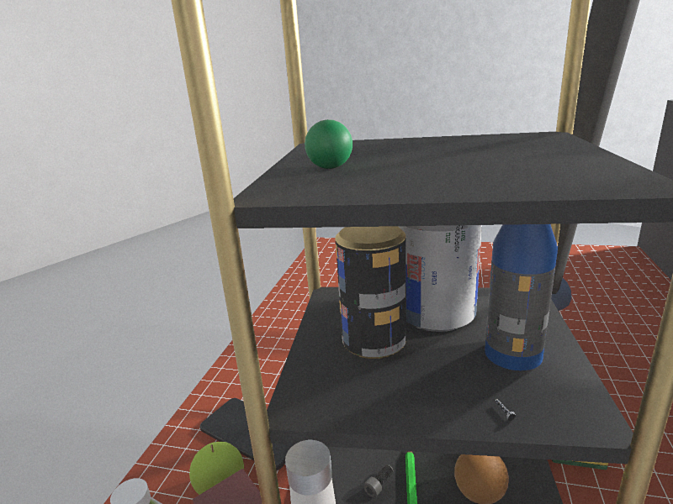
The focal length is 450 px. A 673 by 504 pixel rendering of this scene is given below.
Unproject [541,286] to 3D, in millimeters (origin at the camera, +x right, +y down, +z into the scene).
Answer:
(172, 29, 380)

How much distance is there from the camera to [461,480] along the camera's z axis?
485mm

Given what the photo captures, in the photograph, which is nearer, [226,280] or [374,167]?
[226,280]

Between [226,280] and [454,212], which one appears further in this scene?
[226,280]

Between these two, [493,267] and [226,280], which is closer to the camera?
[226,280]

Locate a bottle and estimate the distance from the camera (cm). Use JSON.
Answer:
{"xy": [520, 295], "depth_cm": 38.4}

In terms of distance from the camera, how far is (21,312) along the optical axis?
2364mm

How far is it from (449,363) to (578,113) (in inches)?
15.21

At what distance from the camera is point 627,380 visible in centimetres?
68.4

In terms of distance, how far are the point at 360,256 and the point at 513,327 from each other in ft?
0.486

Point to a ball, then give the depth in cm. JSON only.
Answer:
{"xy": [481, 478], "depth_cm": 47.2}

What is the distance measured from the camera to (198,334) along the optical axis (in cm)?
205.7

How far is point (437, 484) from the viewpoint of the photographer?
0.523 m

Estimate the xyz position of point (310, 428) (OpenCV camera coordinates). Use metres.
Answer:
(-0.021, 0.142, 0.363)

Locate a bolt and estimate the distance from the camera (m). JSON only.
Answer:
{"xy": [378, 481], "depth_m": 0.511}

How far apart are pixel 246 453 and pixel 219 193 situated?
0.434 meters

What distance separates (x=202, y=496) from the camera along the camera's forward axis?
47.7 cm

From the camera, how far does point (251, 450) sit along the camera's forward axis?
59.5 centimetres

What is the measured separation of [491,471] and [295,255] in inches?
94.85

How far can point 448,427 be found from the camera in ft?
1.166
